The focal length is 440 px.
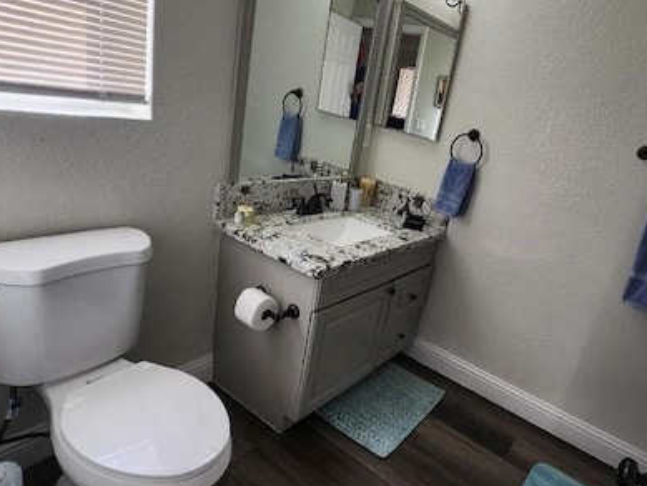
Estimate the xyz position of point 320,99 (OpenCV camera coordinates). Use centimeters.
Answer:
(1, -68, 211)

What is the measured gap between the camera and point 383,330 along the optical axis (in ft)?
6.82

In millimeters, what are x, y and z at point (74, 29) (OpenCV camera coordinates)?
(-680, -605, 1406)

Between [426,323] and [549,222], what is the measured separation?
0.89 m

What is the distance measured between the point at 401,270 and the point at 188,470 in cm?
119

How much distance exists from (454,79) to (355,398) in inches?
63.1

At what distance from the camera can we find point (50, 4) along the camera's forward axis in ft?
4.43

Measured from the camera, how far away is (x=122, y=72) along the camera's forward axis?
5.01 ft

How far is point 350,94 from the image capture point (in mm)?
2204

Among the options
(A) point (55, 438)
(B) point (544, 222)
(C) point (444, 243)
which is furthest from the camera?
(C) point (444, 243)

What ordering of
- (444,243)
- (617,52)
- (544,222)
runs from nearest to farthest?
(617,52), (544,222), (444,243)

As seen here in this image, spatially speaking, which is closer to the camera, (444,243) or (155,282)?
(155,282)

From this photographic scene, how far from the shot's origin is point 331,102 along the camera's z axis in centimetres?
216

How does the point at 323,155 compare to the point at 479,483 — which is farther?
the point at 323,155

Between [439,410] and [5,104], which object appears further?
[439,410]

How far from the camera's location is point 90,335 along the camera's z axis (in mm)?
1470

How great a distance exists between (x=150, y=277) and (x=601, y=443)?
203 cm

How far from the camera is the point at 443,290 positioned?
2283 mm

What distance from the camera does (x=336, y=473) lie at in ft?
5.67

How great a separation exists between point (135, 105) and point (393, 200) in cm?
128

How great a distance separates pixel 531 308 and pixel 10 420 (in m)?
1.96

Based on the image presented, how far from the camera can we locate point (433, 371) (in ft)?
7.81

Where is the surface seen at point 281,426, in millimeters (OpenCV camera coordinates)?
(-150, 759, 1900)
